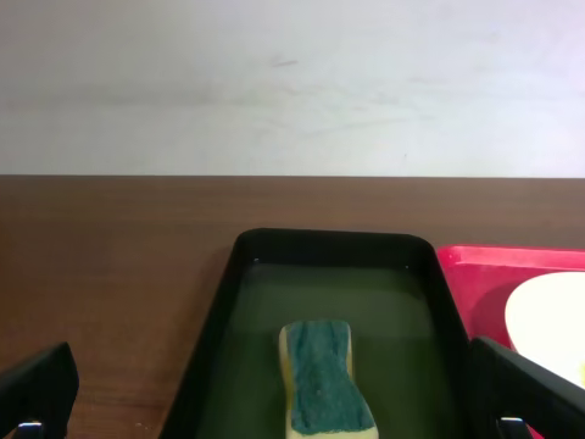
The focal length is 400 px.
[INFO] in-plane offset from the gripper's centerline to the sponge at (323, 378): right by 33 millimetres; down by 133 millimetres
[INFO] fingertips to the sponge at (323, 378) along approach axis: 115 millimetres
